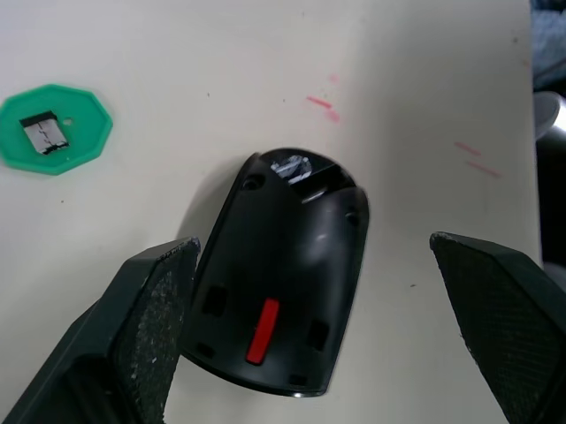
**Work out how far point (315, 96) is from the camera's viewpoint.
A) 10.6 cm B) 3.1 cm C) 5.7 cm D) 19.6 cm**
D) 19.6 cm

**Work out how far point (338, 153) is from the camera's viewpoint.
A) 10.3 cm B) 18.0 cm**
B) 18.0 cm

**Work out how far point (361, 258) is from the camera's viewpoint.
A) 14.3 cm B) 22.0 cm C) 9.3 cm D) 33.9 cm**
A) 14.3 cm

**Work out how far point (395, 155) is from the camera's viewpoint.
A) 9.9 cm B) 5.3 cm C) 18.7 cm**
C) 18.7 cm

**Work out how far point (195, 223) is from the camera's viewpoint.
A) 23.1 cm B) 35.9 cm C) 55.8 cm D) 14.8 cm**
D) 14.8 cm

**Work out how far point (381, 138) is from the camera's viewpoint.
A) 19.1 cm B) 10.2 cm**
A) 19.1 cm

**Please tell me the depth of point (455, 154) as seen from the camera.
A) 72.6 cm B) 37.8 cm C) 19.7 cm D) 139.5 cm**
C) 19.7 cm

